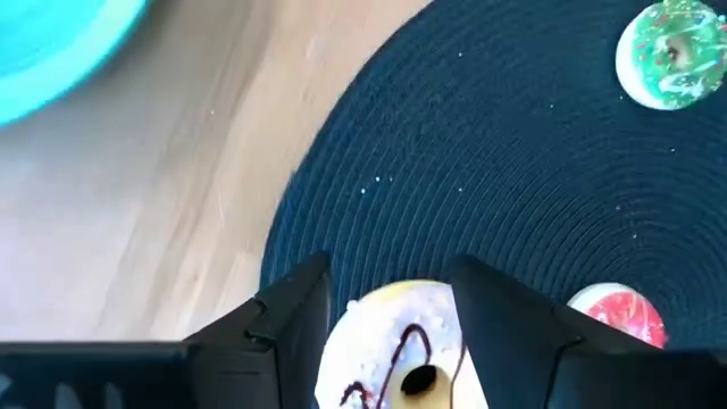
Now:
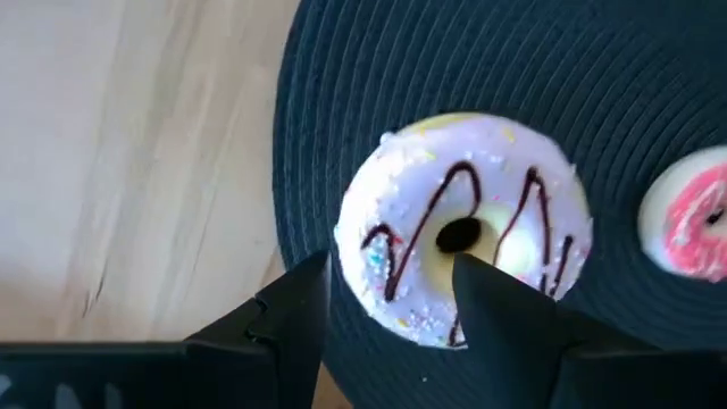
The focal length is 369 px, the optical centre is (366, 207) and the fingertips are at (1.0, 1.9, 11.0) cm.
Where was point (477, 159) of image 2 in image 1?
[424, 321]
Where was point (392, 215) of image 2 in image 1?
[363, 373]
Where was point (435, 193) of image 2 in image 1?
[395, 351]
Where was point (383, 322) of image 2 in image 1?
out of view
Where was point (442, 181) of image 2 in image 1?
[399, 341]
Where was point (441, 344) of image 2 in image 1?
out of view
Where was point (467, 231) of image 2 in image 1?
[426, 373]
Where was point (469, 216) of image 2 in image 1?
[425, 364]
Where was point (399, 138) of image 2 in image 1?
[361, 303]
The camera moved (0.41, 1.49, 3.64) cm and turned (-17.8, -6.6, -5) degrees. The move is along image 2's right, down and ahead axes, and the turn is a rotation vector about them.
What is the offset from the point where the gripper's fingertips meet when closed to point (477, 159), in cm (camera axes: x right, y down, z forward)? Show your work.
Same point in image 1: (424, 321)
Lens distortion: small
Without the rotation = (424, 321) rotated by (17.8, 6.6, 5) degrees = (460, 210)
Parallax in y = 210 - 159 = 51 px
Pixels from centre = 210 - 207 = 3 px
Depth = (focal length * move down - pixels from centre * move ahead) / parallax = (369 * 1.49 - 3 * 3.64) / 51 = (549.81 - 10.92) / 51 = 538.89 / 51 = 10.6 cm
Right of the camera = (x - centre x) * depth / focal length = (477 - 366) * 10.6 / 369 = 3.2 cm
Down from the camera = (y - centre y) * depth / focal length = (159 - 207) * 10.6 / 369 = -1.4 cm
Offset = (right, down, depth) - fingertips = (3.2, -1.4, 10.6) - (1.0, 1.9, 11.0) = (2.2, -3.3, -0.4) cm
Would closing now pinch that exact spot? no
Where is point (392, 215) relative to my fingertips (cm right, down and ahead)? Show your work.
Same point in image 1: (363, 373)
Lens distortion: small
Without the rotation = (363, 373) rotated by (17.8, 6.6, 5) degrees = (396, 250)
Parallax in y = 250 - 215 = 35 px
Pixels from centre = 250 - 207 = 43 px
Depth = (focal length * move down - pixels from centre * move ahead) / parallax = (369 * 1.49 - 43 * 3.64) / 35 = (549.81 - 156.52) / 35 = 393.29 / 35 = 11.2 cm
Right of the camera = (x - centre x) * depth / focal length = (392 - 366) * 11.2 / 369 = 0.8 cm
Down from the camera = (y - centre y) * depth / focal length = (215 - 207) * 11.2 / 369 = 0.2 cm
Offset = (right, down, depth) - fingertips = (0.8, 0.2, 11.2) - (1.0, 1.9, 11.0) = (-0.2, -1.7, 0.2) cm
Would closing now pinch that exact spot? maybe
